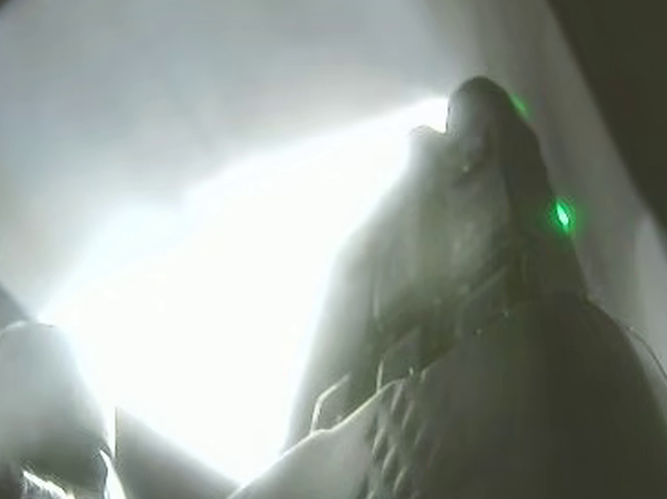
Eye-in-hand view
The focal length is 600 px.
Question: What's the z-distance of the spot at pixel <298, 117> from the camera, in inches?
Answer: Around 13.6 inches.

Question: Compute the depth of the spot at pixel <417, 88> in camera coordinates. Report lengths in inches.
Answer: I'd estimate 12.8 inches.

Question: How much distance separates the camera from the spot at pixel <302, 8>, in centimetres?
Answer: Roughly 31.6 centimetres from the viewpoint.

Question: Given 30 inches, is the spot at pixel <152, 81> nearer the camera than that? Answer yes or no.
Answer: Yes.

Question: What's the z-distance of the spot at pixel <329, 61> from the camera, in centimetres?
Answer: Depth: 32.6 centimetres.

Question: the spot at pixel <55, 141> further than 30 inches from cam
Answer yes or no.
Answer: No.

